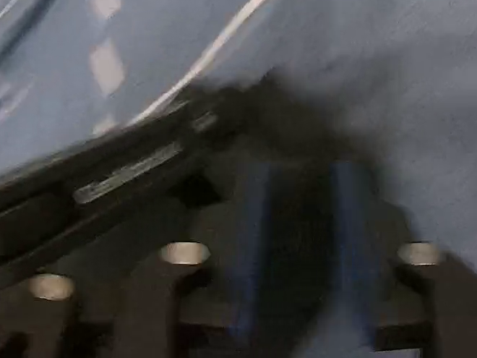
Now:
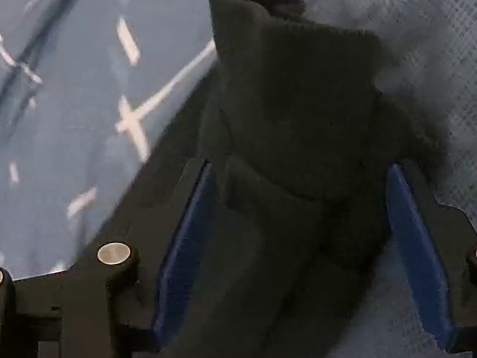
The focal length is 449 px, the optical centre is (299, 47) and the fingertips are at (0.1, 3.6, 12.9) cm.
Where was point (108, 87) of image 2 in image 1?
[81, 105]
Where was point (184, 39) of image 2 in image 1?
[164, 66]
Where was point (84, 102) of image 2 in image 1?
[58, 117]
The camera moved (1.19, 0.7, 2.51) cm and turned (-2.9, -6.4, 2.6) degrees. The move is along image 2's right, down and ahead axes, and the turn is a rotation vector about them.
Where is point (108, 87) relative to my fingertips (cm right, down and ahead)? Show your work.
Same point in image 1: (81, 105)
Lens distortion: too large to triangulate
Estimated depth ≈ 29.9 cm
Right of the camera ≈ -13.7 cm
Down from the camera ≈ 2.9 cm
Offset = (right, down, depth) - fingertips = (-13.7, 2.9, 29.9) - (0.1, 3.6, 12.9) = (-13.8, -0.7, 17.0) cm
Would closing now pinch that exact spot? no
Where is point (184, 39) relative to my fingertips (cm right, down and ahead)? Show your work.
Same point in image 1: (164, 66)
Lens distortion: too large to triangulate
Estimated depth ≈ 26.4 cm
Right of the camera = (x - centre x) · depth / focal length = (184 - 299) · 26.4 / 449 = -6.8 cm
Down from the camera = (y - centre y) · depth / focal length = (39 - 47) · 26.4 / 449 = -0.5 cm
Offset = (right, down, depth) - fingertips = (-6.8, -0.5, 26.4) - (0.1, 3.6, 12.9) = (-6.9, -4.1, 13.5) cm
Would closing now pinch that exact spot? no
